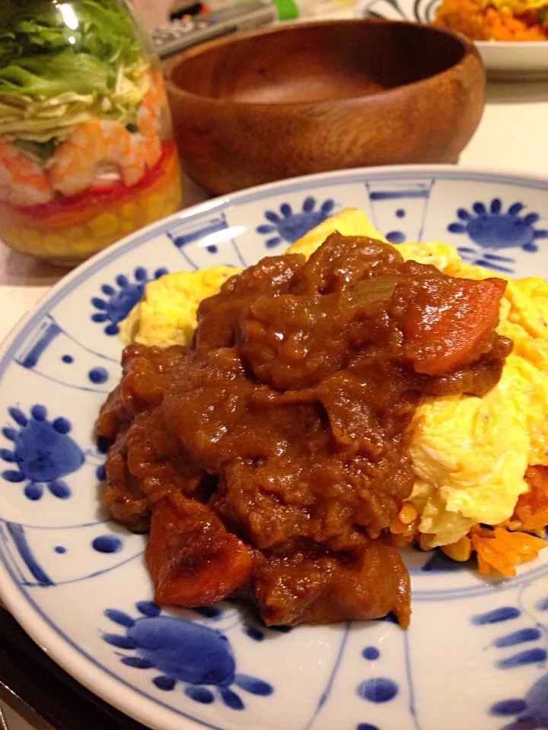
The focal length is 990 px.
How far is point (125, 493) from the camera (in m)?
0.323
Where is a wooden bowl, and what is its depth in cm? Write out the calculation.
Pixel: (323, 99)
Edge pixels: (173, 115), (483, 84)
Apparent size = sqrt((483 - 173)^2 + (115 - 84)^2) = 312 px
Physical size: about 14.1 cm
Distance from the camera = focal length * physical size / apparent size = 990 * 14.1 / 312 = 44.7 cm
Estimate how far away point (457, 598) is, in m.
0.307
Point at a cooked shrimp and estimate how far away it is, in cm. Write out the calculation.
Pixel: (97, 154)
Edge pixels: (49, 170), (142, 141)
Apparent size = sqrt((142 - 49)^2 + (170 - 141)^2) = 97 px
Physical size: about 4.0 cm
Distance from the camera = focal length * physical size / apparent size = 990 * 4.0 / 97 = 40.8 cm
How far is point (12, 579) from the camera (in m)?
0.290
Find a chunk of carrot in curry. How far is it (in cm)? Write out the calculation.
Pixel: (193, 554)
Edge pixels: (160, 502), (221, 598)
Apparent size = sqrt((221 - 160)^2 + (598 - 502)^2) = 114 px
Physical size: about 3.5 cm
Distance from the camera = focal length * physical size / apparent size = 990 * 3.5 / 114 = 30.4 cm
